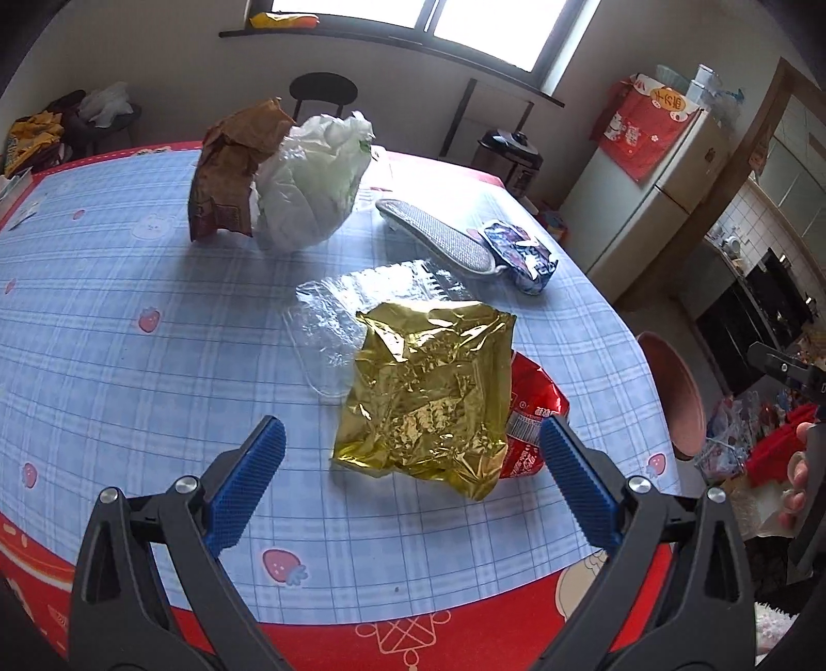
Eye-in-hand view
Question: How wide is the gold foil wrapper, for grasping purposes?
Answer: ~11 centimeters.

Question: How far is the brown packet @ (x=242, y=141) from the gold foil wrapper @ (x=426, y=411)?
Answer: ~29 centimeters.

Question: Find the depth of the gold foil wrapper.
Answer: ~20 centimeters.

